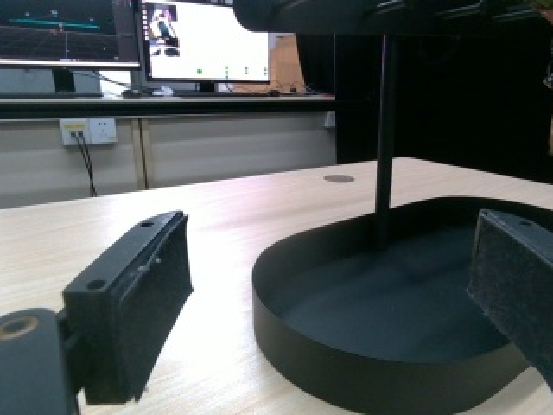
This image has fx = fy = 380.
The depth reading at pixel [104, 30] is 1.57m.
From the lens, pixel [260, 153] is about 1.62m away.
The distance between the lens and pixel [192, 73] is 1.75m.
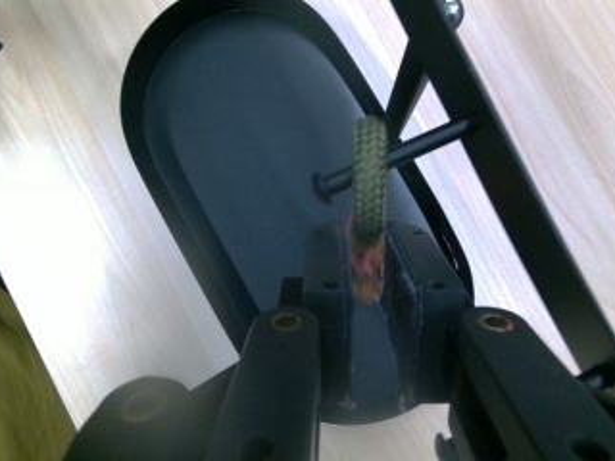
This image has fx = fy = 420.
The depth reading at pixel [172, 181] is 0.30m.
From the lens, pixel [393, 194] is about 0.28m away.
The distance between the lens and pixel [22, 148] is 0.31m.
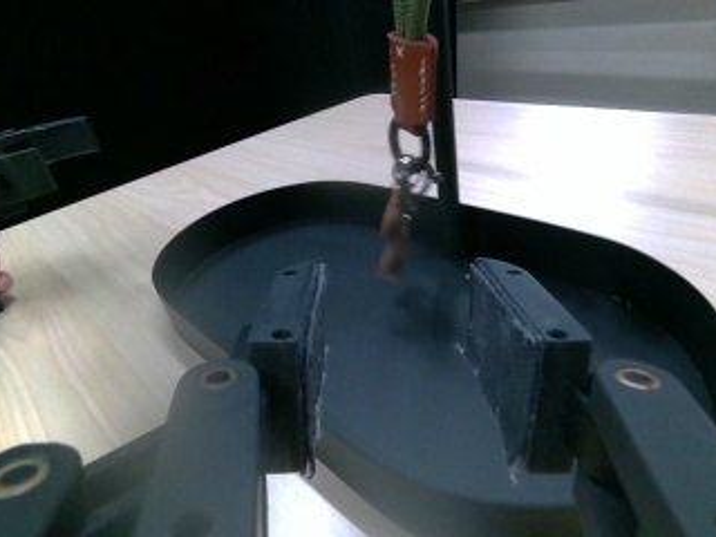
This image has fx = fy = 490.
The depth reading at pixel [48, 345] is 0.28m.
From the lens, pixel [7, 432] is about 0.22m away.
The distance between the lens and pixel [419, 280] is 0.27m.
